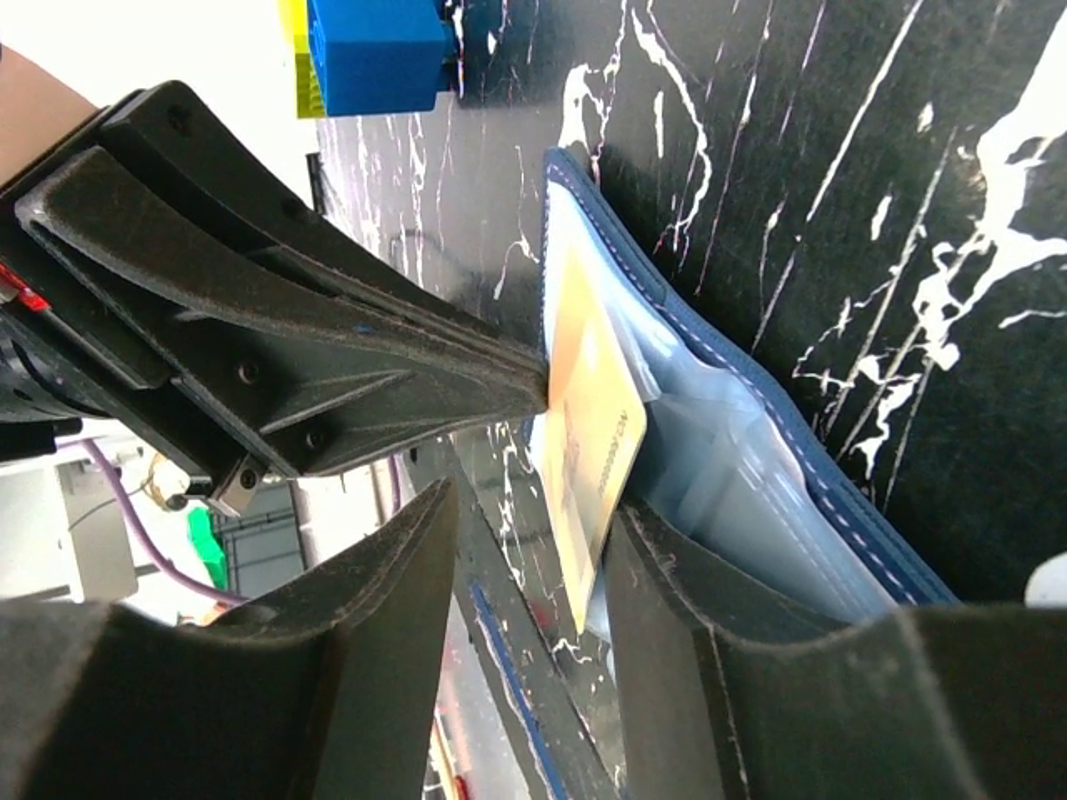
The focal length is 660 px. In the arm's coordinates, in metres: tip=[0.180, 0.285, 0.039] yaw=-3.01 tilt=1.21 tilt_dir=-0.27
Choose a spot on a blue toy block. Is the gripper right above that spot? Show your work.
Blue toy block: pixel (379, 50)
Spot straight below the gripper: (576, 482)
Gap right in the picture ≈ -0.119 m
Gap up in the picture ≈ 0.090 m
Picture right, in the arm's axes = (cos(yaw), sin(yaw)) = (cos(-3.01), sin(-3.01)) = (-0.991, -0.131)
Picture up, in the arm's axes = (-sin(yaw), cos(yaw)) = (0.131, -0.991)
Move = gap right × picture right + gap up × picture up = -0.119 × (-0.991, -0.131) + 0.090 × (0.131, -0.991) = (0.130, -0.074) m
Goal = tip + move = (0.180, 0.285) + (0.130, -0.074) = (0.310, 0.211) m
Distance to move = √(0.130² + (-0.074)²) = 0.150 m
Lined up (within 0.02 m)? 0.150 ≥ 0.02, so no
